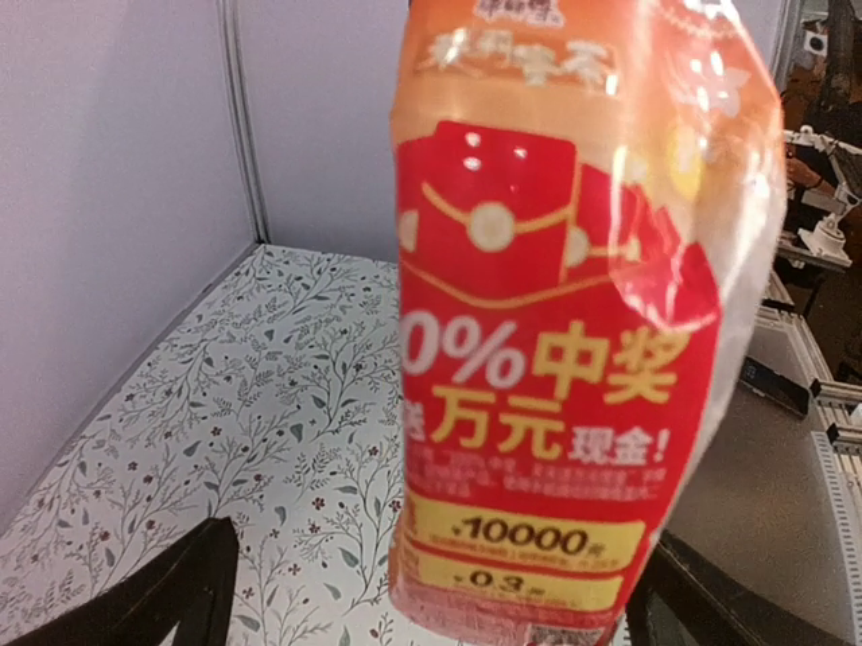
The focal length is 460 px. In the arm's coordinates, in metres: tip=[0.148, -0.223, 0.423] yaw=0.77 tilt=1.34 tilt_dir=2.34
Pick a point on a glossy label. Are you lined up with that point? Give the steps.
Glossy label: at (567, 337)
Where the gripper would land if lowered vertically: (428, 549)
Offset right in the picture: about 0.013 m
Offset up in the picture: about -0.008 m (measured parallel to the ground, though from here the point appears above the landing spot)
Picture right, in the arm's axes = (cos(yaw), sin(yaw)) = (cos(0.77), sin(0.77)) = (0.718, 0.696)
Picture up, in the arm's axes = (-sin(yaw), cos(yaw)) = (-0.696, 0.718)
Move = offset right * picture right + offset up * picture up = 0.013 * (0.718, 0.696) + (-0.008) * (-0.696, 0.718) = (0.015, 0.003) m
New position = tip + move = (0.148, -0.223) + (0.015, 0.003) = (0.163, -0.220) m
Length of the move = sqrt(0.015^2 + 0.003^2) = 0.015 m
Lined up (within 0.02 m)? 0.015 < 0.02, so yes
